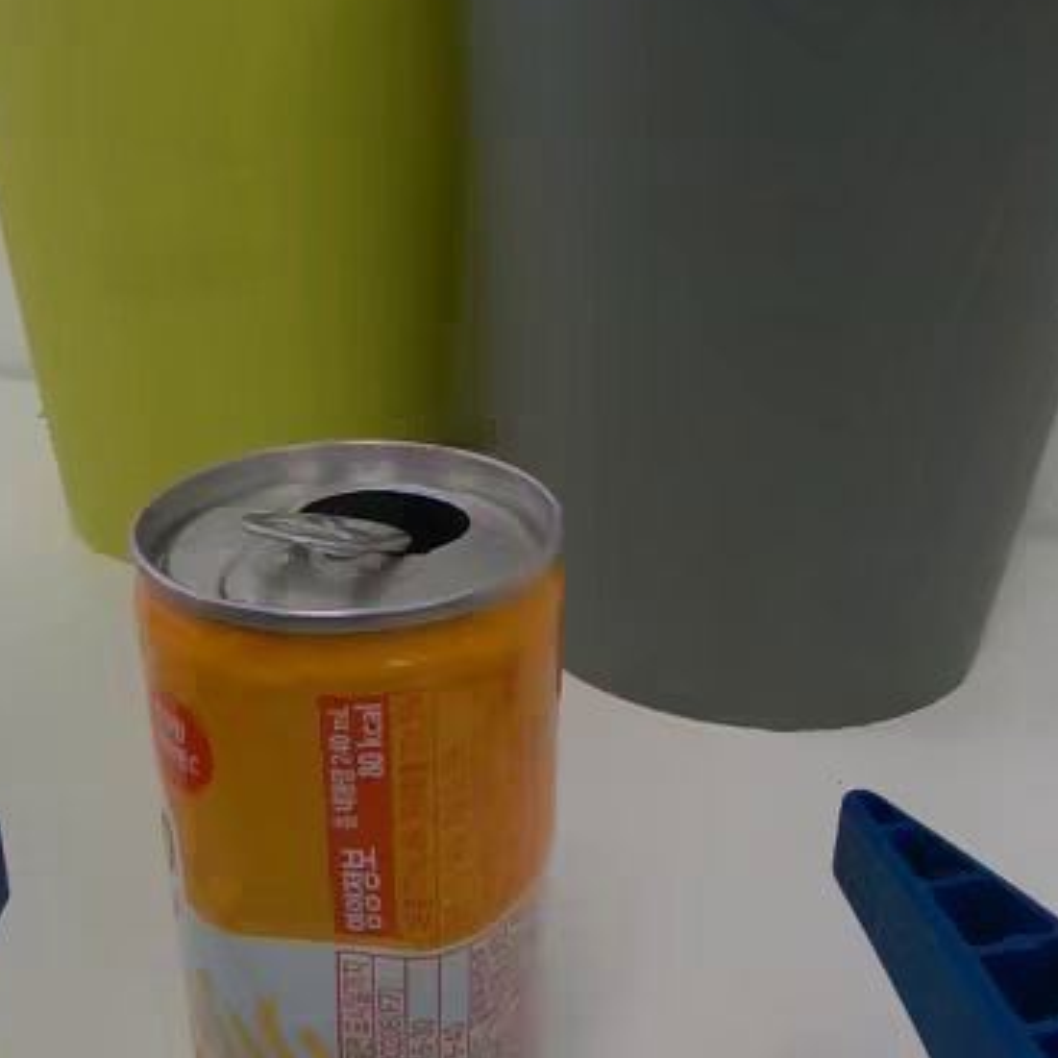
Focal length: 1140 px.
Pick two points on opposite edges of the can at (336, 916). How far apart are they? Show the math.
True size ≈ 4.5 cm
Edge pixels: (180, 916), (537, 916)
Size in pixels = 537 - 180 = 357 px
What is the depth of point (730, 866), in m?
0.270
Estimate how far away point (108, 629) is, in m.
0.386
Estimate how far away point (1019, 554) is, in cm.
42.9
